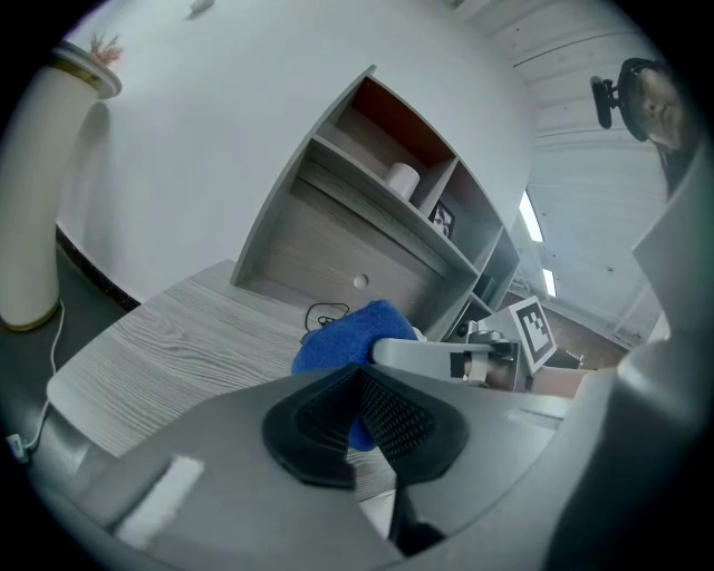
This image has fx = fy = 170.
* **the point at (x=269, y=360) depth (from camera):** 19.3 cm.
* **Euclidean the point at (x=307, y=177)–the point at (x=374, y=226):** 23.4 cm.
* **farther from lens, the point at (x=374, y=226) or the point at (x=460, y=224):** The point at (x=460, y=224).
* **the point at (x=273, y=211) camera range:** 33.3 cm.
* **point-to-point distance the point at (x=460, y=224)–the point at (x=273, y=211):** 63.7 cm.
* **the point at (x=272, y=200) depth (from camera):** 27.8 cm.
* **distance from camera to the point at (x=272, y=170):** 37.4 cm.
